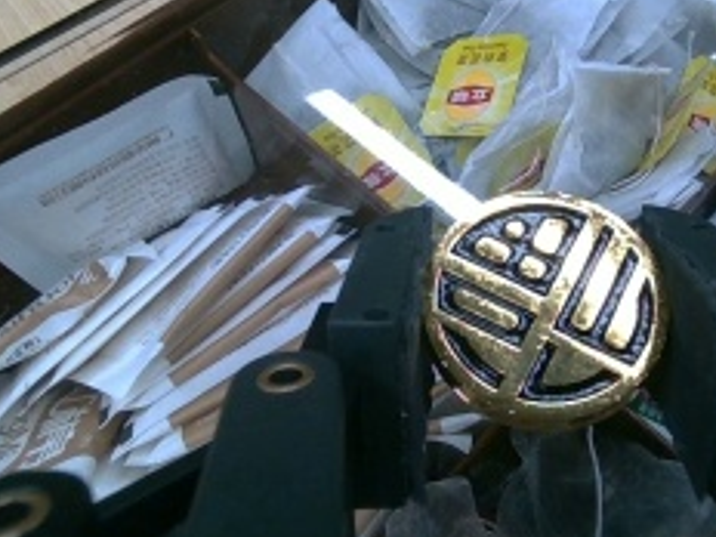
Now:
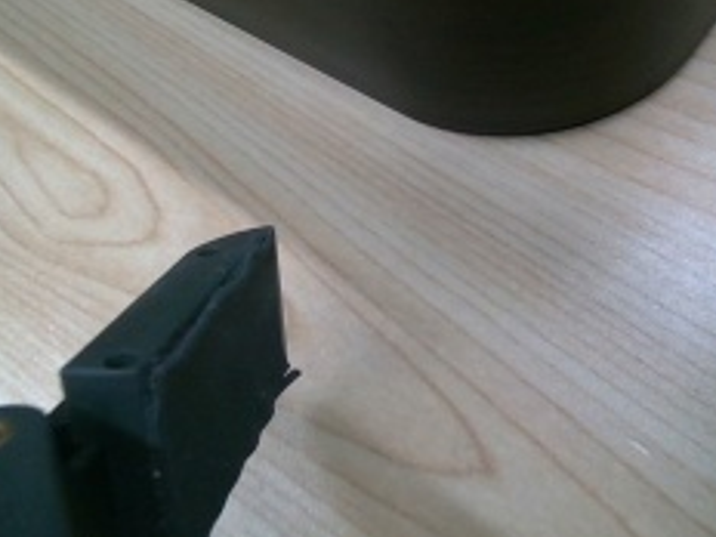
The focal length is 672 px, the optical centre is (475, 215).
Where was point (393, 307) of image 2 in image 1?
out of view
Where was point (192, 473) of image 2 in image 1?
on the gripper
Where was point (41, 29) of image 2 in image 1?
out of view
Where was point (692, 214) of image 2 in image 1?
out of view
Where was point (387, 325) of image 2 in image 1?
out of view
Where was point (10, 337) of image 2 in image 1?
out of view
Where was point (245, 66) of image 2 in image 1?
out of view
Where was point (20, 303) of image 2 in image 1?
out of view
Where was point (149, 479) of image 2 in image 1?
on the gripper
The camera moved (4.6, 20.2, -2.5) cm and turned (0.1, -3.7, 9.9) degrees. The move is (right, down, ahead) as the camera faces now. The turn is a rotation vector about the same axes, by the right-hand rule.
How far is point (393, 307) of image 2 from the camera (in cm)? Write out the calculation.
In image 1: out of view, so can't triangulate
Depth by eye ≈ 11.5 cm
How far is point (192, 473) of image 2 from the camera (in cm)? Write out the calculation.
In image 1: it moves with the camera, so can't triangulate
Depth by eye ≈ 6.6 cm
